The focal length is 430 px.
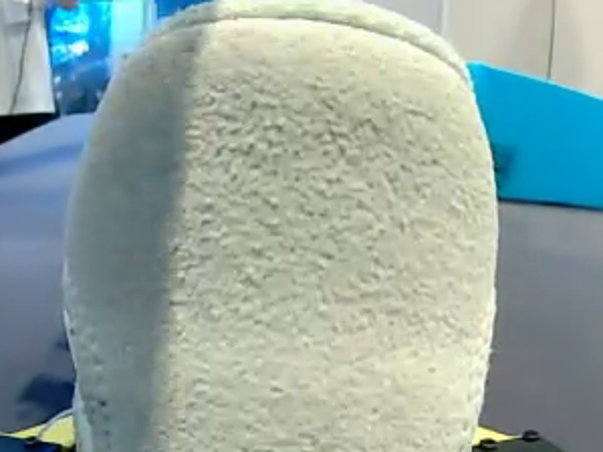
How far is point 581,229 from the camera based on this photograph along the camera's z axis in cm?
38.2

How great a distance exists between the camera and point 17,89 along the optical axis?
35.99 inches

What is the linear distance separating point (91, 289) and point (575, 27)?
2535mm

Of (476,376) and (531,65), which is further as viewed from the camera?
(531,65)

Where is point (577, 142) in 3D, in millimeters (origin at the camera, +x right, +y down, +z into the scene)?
(328, -104, 421)

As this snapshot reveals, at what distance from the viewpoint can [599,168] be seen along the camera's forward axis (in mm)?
439

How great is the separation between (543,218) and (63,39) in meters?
2.24

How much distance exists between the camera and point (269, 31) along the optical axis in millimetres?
58

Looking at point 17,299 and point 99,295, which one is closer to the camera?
point 99,295

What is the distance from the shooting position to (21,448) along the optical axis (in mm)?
65

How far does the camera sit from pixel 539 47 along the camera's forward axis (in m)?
1.85

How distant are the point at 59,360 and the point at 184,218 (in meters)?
0.15

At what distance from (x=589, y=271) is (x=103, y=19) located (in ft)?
7.45

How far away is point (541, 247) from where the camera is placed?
1.061 feet

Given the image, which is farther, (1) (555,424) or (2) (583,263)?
(2) (583,263)

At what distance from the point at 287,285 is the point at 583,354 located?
8.41 inches

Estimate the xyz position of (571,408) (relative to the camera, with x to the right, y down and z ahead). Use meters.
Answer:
(0.124, 0.078, 0.150)

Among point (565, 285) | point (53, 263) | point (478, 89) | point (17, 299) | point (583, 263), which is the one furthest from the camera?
point (478, 89)

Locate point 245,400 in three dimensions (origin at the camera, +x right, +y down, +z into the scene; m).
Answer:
(-0.007, 0.023, 0.053)

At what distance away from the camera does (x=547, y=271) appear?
28.0 centimetres

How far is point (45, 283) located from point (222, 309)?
0.684 ft

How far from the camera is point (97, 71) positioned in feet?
6.35

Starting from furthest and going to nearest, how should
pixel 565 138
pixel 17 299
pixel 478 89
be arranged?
pixel 565 138 → pixel 478 89 → pixel 17 299
